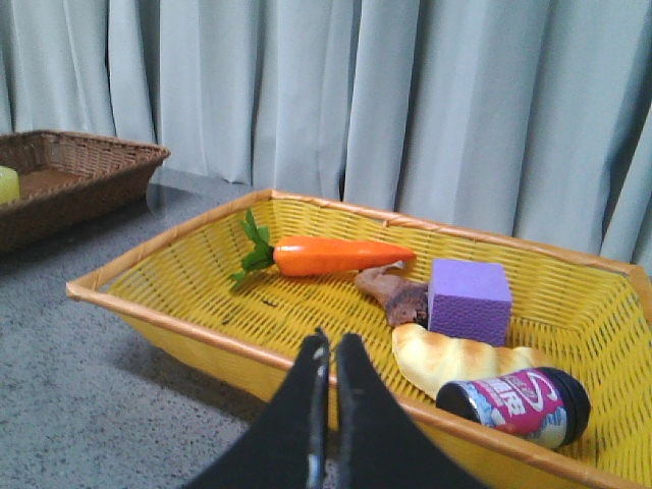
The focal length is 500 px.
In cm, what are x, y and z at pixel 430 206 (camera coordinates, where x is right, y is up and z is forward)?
(14.1, 3.9, 70.2)

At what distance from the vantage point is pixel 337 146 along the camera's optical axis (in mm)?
701

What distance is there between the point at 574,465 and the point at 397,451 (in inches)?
7.79

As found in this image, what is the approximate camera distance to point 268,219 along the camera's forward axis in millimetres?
559

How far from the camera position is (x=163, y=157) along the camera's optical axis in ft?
2.18

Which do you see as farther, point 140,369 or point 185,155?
point 185,155

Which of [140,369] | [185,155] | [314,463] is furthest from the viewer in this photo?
[185,155]

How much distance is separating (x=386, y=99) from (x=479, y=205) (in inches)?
7.33

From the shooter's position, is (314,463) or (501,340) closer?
(314,463)

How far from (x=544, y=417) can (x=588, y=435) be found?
67 mm

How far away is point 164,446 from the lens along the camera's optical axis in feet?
1.01

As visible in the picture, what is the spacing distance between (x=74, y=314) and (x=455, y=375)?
1.040 ft

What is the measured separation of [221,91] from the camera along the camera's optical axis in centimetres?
75.8

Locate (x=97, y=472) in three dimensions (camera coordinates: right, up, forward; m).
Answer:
(-0.133, -0.136, 0.287)

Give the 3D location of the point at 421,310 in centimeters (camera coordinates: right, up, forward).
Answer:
(7.7, -6.4, 41.8)

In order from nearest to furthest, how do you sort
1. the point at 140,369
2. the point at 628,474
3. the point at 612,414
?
the point at 628,474, the point at 612,414, the point at 140,369

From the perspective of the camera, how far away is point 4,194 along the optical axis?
1.752ft

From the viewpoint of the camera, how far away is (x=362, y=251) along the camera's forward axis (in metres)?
0.49

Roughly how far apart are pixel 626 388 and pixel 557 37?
0.42 metres

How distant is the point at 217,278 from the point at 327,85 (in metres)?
0.33

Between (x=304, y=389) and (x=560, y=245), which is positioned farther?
(x=560, y=245)

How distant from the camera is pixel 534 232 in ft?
2.19

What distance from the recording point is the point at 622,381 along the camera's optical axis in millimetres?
345
